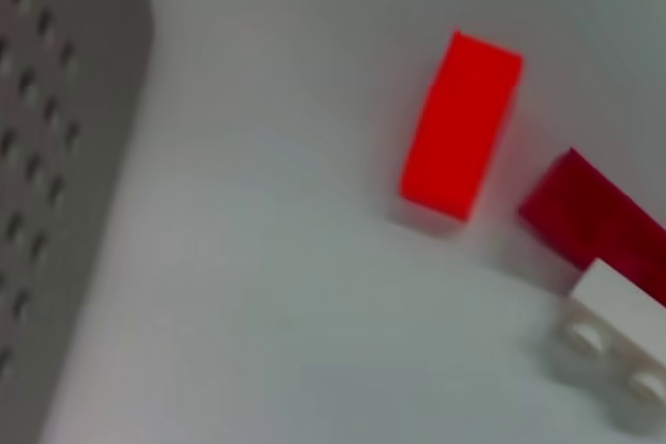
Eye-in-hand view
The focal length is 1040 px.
Which side of the grey perforated plastic storage bin seen at (33, 16) is the red block seen at (469, 96) on in the image, left or right? Answer in JSON.
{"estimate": "right"}
if the fingers only open to 40 millimeters, is the red block seen at (469, 96) narrow enough for them? Answer in JSON.
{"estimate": true}
